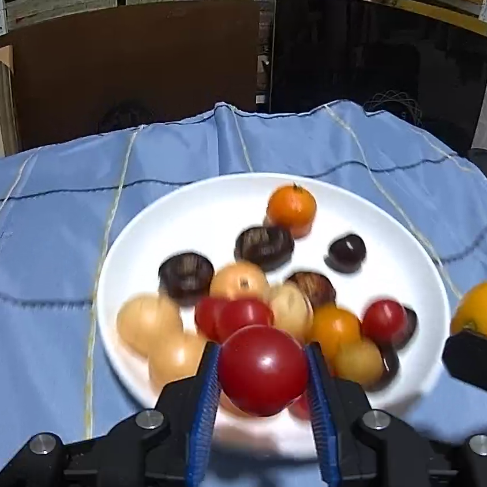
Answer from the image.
Determine whether the red tomato is narrower than 0.012 m.
Answer: no
how far between the white oval plate at (175, 215) and the blue cloth at (25, 209)
Round it.
Answer: about 0.20 m
The white oval plate and the red tomato: which is further from the camera?
Answer: the white oval plate
